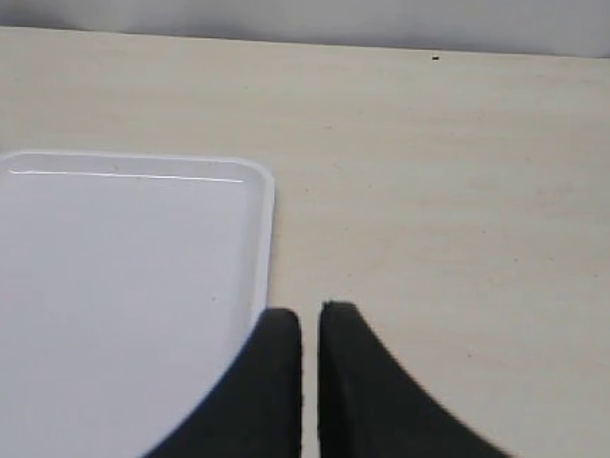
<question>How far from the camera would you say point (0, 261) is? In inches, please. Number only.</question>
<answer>16.9</answer>
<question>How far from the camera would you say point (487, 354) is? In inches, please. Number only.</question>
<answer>15.7</answer>
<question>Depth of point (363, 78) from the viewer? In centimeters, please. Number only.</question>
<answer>67.0</answer>
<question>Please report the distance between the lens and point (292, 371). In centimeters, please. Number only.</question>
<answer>9.3</answer>
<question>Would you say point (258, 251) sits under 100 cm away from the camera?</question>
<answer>Yep</answer>
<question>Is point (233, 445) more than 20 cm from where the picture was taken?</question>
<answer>Nope</answer>
